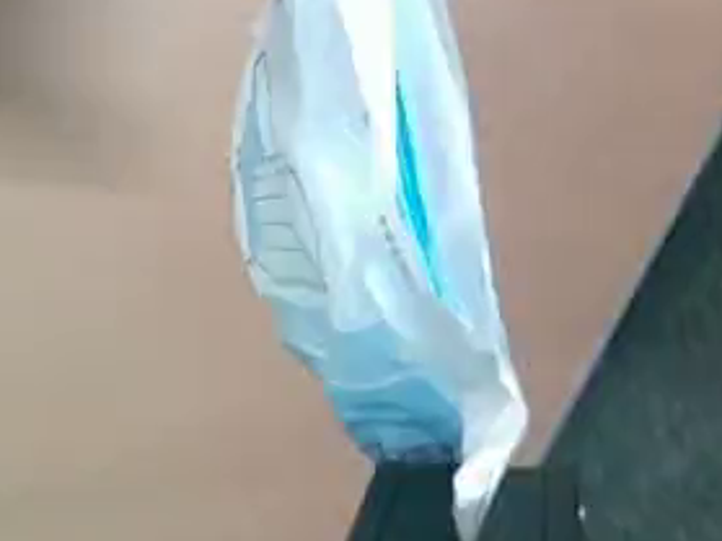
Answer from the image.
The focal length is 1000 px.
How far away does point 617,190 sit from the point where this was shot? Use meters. Approximately 0.750 meters.
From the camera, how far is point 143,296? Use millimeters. Depth: 590 millimeters.
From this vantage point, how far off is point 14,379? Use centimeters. That's 58.1 centimeters.
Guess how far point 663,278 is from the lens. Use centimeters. Its depth is about 82.7 centimeters.
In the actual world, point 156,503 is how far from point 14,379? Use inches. I'd say 6.1 inches.
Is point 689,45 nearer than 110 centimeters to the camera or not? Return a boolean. true
